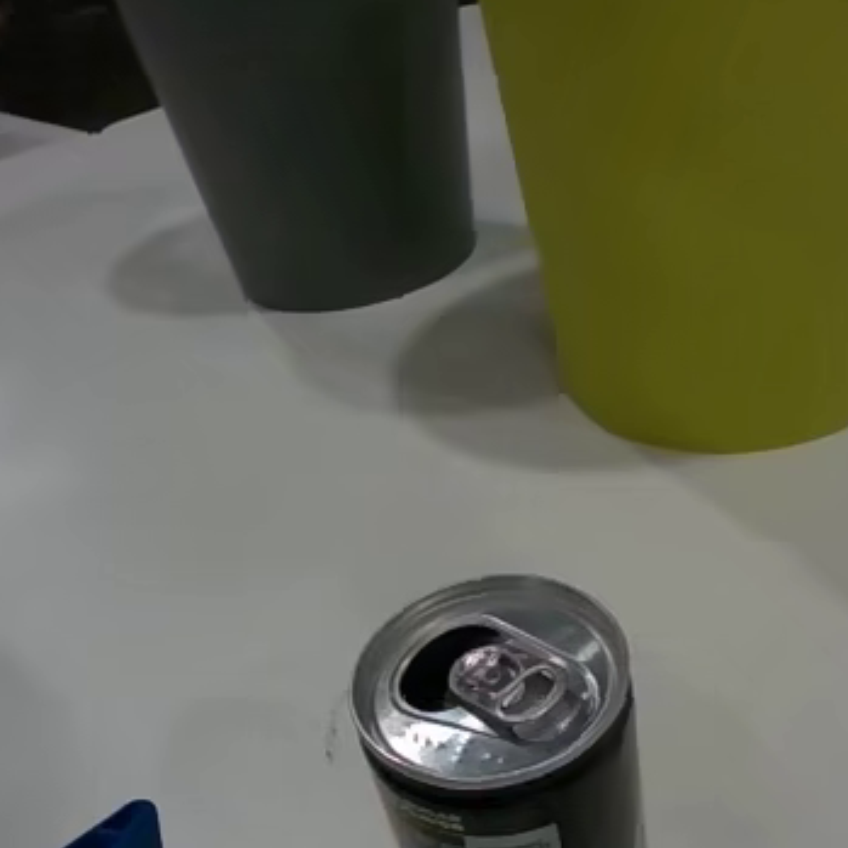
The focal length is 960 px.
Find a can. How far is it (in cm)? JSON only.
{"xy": [506, 749], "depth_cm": 16.5}
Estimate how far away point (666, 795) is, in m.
0.270
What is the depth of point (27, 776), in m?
0.306
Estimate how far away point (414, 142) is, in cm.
52.6
